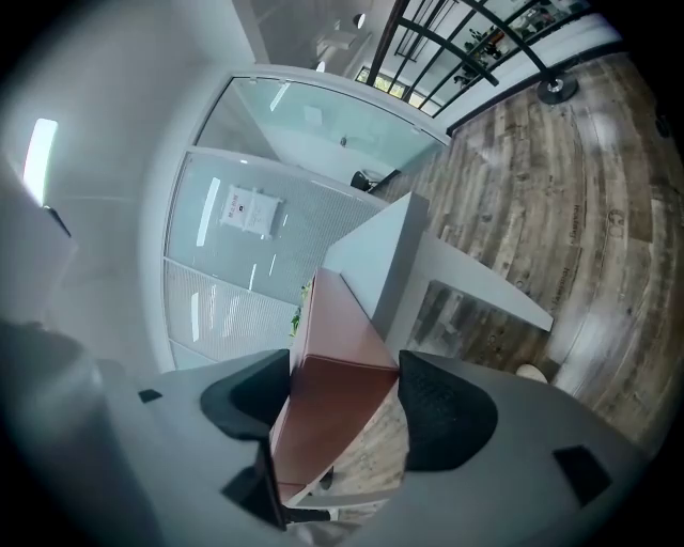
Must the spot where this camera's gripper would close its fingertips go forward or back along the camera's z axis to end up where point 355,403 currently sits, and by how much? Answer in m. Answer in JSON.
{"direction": "back", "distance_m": 0.023}

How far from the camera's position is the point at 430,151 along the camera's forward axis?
1391mm

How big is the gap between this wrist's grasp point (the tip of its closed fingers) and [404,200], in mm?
153

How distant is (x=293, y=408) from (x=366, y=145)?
8.036 ft

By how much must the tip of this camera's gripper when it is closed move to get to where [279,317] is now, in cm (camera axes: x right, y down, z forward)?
(-56.8, 38.3, 134.4)

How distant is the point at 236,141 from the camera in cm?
237.2

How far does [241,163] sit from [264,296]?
119.3 centimetres

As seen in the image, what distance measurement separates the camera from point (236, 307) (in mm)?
1384

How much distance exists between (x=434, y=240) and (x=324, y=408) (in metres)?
0.20

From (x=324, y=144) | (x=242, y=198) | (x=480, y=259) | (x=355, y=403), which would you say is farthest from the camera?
(x=324, y=144)

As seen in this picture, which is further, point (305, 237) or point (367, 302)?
point (305, 237)

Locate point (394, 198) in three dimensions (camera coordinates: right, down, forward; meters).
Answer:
(0.811, -1.094, 2.190)

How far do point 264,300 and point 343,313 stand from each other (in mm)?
1466

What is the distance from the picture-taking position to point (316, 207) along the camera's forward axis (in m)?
1.27

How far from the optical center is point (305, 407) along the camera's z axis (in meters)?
0.08

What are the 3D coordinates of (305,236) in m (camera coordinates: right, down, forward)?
(-0.291, -0.297, 1.312)

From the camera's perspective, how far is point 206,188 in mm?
1097

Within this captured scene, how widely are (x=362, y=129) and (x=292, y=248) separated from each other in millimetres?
1584

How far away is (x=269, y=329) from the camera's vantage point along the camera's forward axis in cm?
147.2

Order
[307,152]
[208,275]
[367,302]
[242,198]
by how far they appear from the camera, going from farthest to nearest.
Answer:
[307,152] > [208,275] > [242,198] > [367,302]

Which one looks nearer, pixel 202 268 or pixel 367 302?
pixel 367 302

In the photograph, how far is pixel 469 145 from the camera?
87.5 centimetres

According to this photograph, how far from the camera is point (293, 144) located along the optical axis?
7.438 ft

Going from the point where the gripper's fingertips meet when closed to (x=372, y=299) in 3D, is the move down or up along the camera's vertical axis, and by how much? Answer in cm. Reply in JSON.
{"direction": "up", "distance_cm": 2.5}

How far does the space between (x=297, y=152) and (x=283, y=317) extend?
2856mm

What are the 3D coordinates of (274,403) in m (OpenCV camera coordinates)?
(-0.034, 0.068, 0.066)
